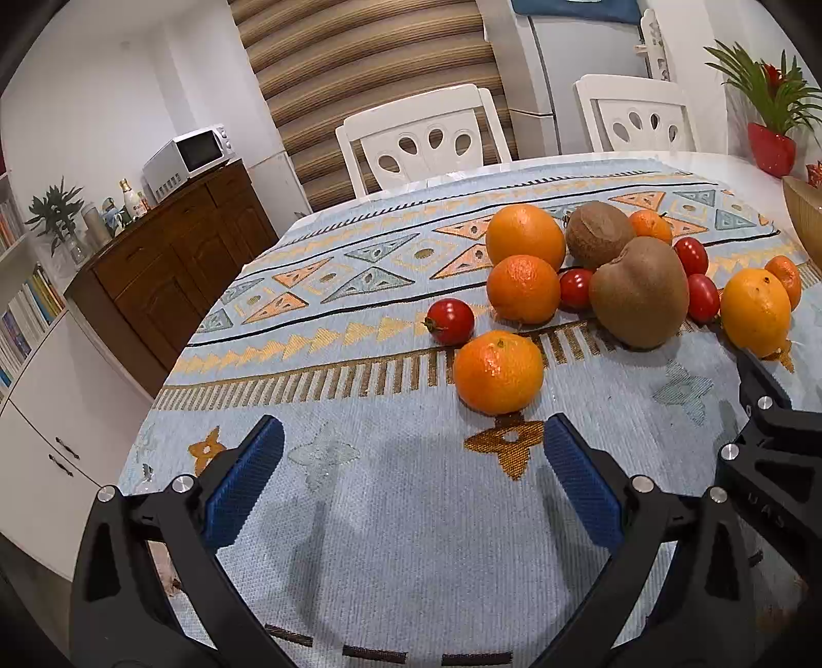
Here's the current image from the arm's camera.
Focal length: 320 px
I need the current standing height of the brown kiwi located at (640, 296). Approx. 5.4 cm.
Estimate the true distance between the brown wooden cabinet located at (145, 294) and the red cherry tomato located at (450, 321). Approx. 118.0 cm.
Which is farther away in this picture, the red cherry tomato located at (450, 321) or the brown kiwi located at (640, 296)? The red cherry tomato.
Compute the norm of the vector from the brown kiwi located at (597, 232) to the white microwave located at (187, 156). Approx. 166.6 cm.
